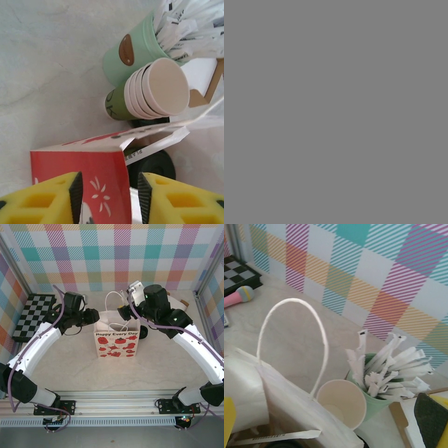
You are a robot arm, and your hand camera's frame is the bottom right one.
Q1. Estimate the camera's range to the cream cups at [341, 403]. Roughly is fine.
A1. 0.34 m.

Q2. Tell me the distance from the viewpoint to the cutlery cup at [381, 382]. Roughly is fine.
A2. 0.30 m.

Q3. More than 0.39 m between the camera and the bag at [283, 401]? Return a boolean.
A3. False

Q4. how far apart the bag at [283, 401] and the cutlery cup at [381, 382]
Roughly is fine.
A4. 0.16 m.

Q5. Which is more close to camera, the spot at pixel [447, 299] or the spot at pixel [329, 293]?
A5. The spot at pixel [447, 299].

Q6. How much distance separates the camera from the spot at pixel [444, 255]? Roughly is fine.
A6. 0.40 m.

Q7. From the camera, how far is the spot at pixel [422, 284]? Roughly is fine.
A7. 0.46 m.

